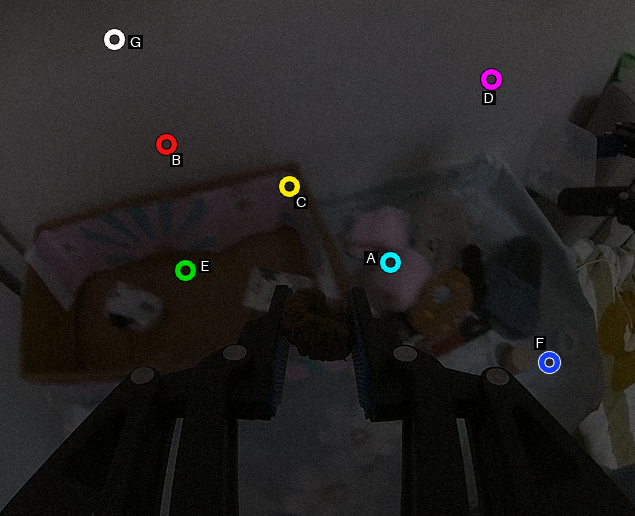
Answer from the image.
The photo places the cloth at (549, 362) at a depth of twenty-nine centimetres.
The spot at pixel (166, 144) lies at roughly twenty-three centimetres from the camera.
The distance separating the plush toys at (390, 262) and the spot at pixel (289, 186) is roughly thirteen centimetres.
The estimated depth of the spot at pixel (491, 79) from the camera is twenty-five centimetres.
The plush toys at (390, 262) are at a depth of thirty centimetres.
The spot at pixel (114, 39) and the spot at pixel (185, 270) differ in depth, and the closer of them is the spot at pixel (114, 39).
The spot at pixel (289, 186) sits thirty-one centimetres from the camera.
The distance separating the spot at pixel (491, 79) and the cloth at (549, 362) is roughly thirty-four centimetres.
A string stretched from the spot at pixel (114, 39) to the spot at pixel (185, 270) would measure twenty-six centimetres.
